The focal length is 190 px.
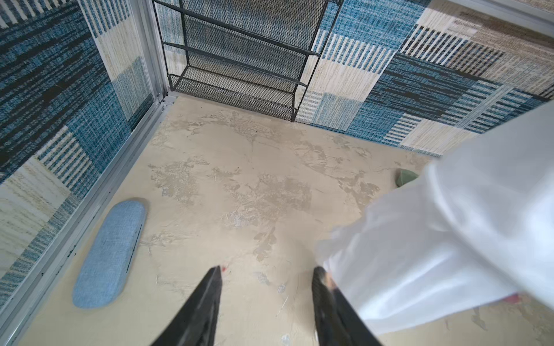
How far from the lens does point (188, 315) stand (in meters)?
0.065

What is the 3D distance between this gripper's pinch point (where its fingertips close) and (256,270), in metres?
0.309

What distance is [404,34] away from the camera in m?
0.473

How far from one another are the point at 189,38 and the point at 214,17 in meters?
0.087

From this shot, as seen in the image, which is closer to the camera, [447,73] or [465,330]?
[465,330]

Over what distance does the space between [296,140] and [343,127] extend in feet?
0.673

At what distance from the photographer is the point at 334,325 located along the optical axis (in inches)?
2.61

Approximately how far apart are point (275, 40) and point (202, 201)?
38.9cm

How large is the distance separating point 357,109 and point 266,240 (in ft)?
1.606

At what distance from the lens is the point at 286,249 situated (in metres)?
0.405

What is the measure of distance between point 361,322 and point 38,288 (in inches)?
19.99

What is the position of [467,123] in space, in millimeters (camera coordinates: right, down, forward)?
(654, -132, 630)

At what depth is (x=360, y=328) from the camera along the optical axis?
5.9 centimetres

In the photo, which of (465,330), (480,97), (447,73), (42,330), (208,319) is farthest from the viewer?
(480,97)

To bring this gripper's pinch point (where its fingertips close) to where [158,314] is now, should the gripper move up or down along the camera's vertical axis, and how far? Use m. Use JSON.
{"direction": "down", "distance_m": 0.167}

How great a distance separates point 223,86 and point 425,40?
20.86 inches

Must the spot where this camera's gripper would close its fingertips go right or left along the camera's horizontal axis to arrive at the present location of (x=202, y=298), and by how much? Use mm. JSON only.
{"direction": "left", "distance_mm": 23}

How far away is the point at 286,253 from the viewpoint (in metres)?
0.401

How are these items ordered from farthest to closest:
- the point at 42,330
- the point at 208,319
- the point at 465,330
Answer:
the point at 465,330 → the point at 42,330 → the point at 208,319

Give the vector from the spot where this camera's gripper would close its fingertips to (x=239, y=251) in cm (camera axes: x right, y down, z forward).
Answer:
(-5.2, 10.5, 29.1)

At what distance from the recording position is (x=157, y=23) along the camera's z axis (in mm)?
480

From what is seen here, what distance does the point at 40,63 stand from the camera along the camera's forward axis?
0.972ft

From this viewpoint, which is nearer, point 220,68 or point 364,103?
point 220,68

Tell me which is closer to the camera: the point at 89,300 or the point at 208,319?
the point at 208,319

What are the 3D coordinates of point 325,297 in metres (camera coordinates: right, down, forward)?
(0.023, 0.047, 0.074)

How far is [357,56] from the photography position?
521 mm

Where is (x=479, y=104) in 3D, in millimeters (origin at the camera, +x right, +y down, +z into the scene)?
(639, -176, 580)
